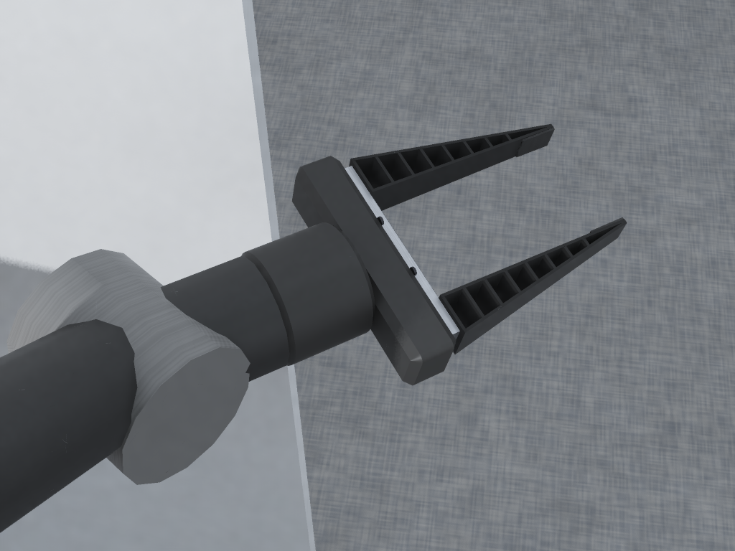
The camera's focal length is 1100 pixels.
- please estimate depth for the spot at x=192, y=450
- around 20.7 in
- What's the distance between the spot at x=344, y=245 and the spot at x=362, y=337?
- around 44.9 in
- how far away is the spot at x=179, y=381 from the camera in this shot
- around 19.0 in
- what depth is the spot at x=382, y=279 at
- around 21.7 in
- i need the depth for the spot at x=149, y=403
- around 18.6 in
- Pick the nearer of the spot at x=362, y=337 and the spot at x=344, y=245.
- the spot at x=344, y=245
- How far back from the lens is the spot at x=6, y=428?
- around 15.8 in
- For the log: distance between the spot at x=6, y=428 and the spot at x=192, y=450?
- around 5.4 in
